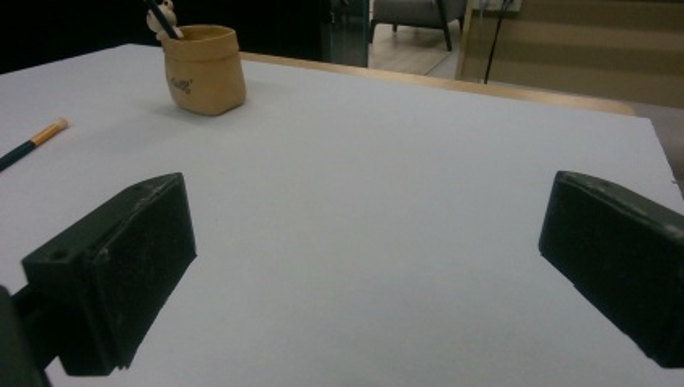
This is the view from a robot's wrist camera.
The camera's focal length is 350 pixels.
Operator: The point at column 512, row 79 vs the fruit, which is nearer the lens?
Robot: I don't see any fruit in this image.
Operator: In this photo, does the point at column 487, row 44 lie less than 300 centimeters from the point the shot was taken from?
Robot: yes
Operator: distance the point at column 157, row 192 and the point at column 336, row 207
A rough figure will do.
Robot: I get 17 centimeters.
